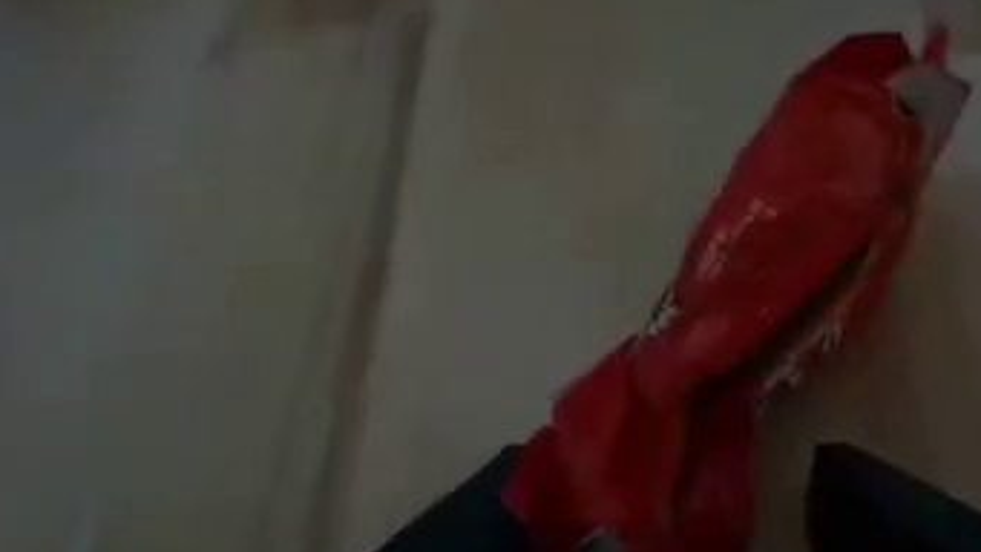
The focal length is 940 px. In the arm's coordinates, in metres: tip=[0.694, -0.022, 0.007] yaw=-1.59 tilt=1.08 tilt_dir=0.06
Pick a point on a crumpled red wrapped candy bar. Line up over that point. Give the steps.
Crumpled red wrapped candy bar: at (752, 363)
Spot straight below the gripper: (690, 484)
Error right in the picture ≈ 0.007 m
Error up in the picture ≈ 0.001 m
Picture right, in the arm's axes = (cos(yaw), sin(yaw)) = (cos(-1.59), sin(-1.59)) = (-0.019, -1.000)
Picture up, in the arm's axes = (-sin(yaw), cos(yaw)) = (1.000, -0.019)
Move = error right * picture right + error up * picture up = 0.007 * (-0.019, -1.000) + 0.001 * (1.000, -0.019) = (0.001, -0.007) m
New position = tip + move = (0.694, -0.022) + (0.001, -0.007) = (0.695, -0.029) m
Distance to move = sqrt(0.001^2 + (-0.007)^2) = 0.007 m
Lined up before moving (within 0.02 m)? 0.007 < 0.02, so yes
